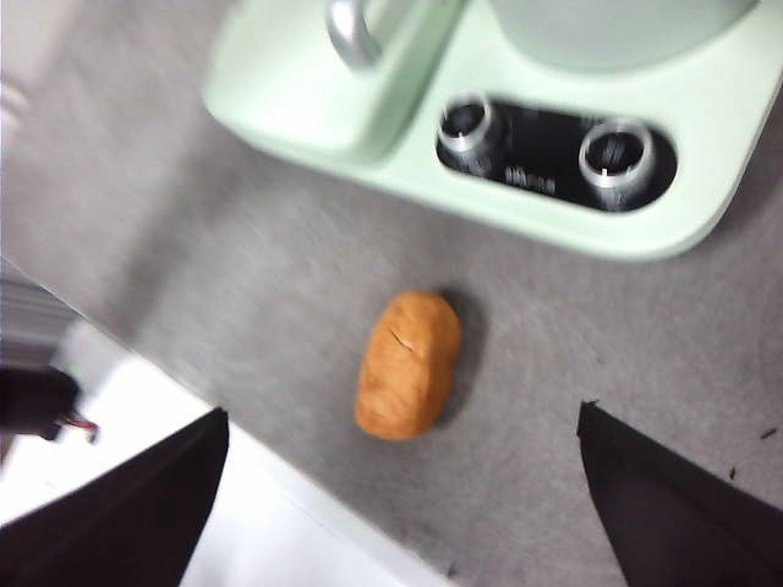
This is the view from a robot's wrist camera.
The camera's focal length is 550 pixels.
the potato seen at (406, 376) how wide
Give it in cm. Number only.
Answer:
5.5
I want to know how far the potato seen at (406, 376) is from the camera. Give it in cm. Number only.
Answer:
31.6
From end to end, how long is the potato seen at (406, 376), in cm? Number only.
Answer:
8.8
